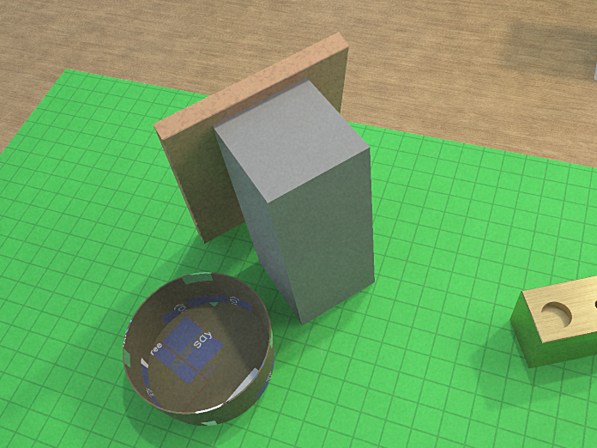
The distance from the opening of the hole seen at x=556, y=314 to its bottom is 6 mm.
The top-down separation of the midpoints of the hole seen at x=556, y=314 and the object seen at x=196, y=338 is 231 mm.
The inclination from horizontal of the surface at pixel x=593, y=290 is 0°.
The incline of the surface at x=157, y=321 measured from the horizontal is 83°.
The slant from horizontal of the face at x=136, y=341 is 85°.
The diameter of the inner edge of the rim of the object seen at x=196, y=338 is 97 mm.
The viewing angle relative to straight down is 34°.
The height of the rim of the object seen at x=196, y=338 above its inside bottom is 38 mm.
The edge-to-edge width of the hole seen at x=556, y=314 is 18 mm.
